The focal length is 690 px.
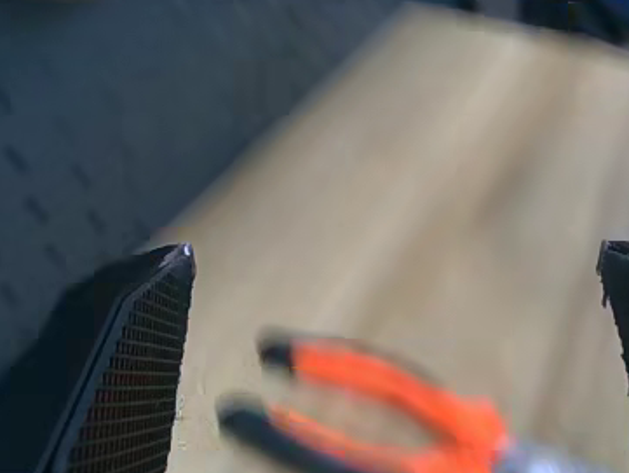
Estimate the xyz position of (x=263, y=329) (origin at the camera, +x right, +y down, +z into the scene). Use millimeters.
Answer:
(-21, 39, 299)

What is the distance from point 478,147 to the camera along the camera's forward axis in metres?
0.40

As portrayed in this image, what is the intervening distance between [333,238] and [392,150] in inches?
3.23

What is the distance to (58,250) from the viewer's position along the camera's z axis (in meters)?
0.29

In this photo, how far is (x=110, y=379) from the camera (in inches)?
2.80

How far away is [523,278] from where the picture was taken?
1.056 feet

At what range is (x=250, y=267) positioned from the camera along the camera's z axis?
32.6 centimetres

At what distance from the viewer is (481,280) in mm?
321

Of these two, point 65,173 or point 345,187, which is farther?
point 345,187

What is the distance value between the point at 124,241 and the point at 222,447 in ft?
0.36

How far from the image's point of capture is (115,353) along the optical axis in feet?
0.24

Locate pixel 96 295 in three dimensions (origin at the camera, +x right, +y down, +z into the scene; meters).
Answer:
(-0.025, 0.007, 0.081)

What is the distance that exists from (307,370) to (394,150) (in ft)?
0.53

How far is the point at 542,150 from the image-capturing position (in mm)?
399

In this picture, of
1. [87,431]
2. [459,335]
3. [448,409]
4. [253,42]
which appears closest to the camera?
[87,431]

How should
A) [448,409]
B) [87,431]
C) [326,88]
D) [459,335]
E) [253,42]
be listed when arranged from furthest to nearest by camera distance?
1. [326,88]
2. [253,42]
3. [459,335]
4. [448,409]
5. [87,431]

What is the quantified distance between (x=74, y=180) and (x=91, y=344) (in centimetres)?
22.4

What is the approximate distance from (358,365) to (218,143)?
0.483 feet

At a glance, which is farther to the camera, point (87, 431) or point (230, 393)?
point (230, 393)

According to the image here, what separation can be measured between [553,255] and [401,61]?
7.78 inches

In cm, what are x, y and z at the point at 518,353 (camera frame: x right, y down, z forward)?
(8.6, 4.9, 28.9)

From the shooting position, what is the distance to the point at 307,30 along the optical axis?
1.331 ft

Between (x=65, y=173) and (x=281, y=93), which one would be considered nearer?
(x=65, y=173)
